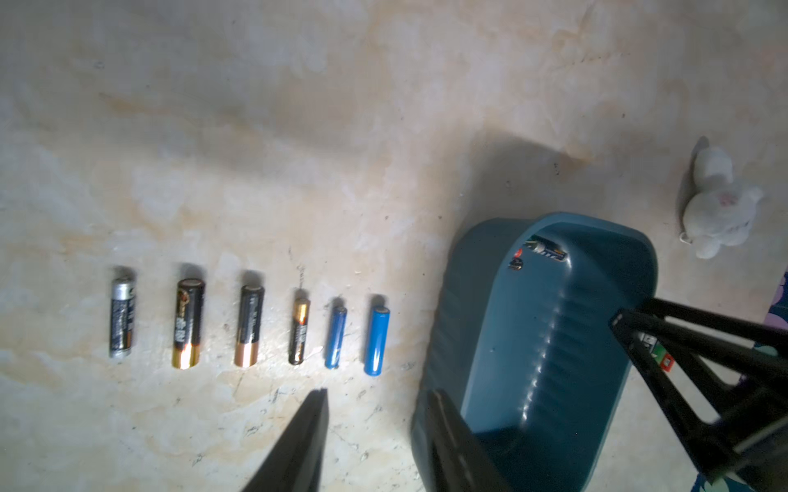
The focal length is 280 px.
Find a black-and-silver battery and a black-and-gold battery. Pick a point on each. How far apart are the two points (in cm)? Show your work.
Black-and-silver battery: at (121, 316), depth ~ 15.2 cm
Black-and-gold battery: at (190, 299), depth ~ 15.7 cm
Gap in the image plane ~ 3.5 cm
Depth gap = 15.7 - 15.2 = 0.5 cm
Straight-line distance = sqrt(gap in the image plane**2 + depth gap**2) = sqrt(3.5**2 + 0.5**2) = 3.5 cm
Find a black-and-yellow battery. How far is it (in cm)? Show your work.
Location: (302, 303)
Edge pixels: (295, 364), (302, 298)
Size in the image = sqrt((302 - 295)**2 + (364 - 298)**2) = 66 px
Real size ~ 4.5 cm
Distance from the camera = focal length * real size / size in the image = 280 * 4.5 / 66 = 19.1 cm
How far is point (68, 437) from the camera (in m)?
0.162
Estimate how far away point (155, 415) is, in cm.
17.5
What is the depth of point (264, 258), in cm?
17.8
